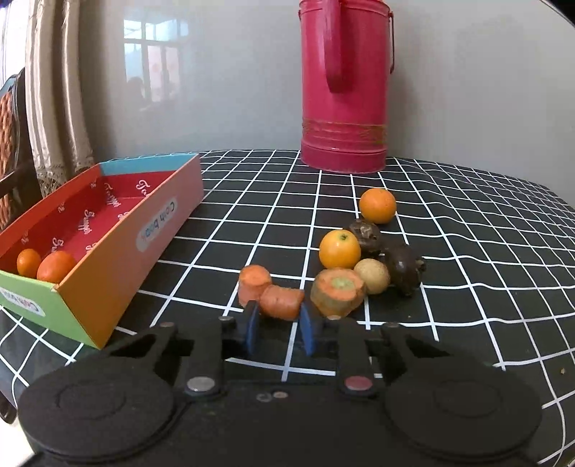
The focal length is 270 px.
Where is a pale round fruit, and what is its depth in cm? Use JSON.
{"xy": [374, 273], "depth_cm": 16.2}
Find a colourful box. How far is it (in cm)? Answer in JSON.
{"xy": [92, 229], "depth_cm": 25.3}
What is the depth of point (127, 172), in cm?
30.1
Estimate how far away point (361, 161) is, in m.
0.370
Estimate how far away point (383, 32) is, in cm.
26.9
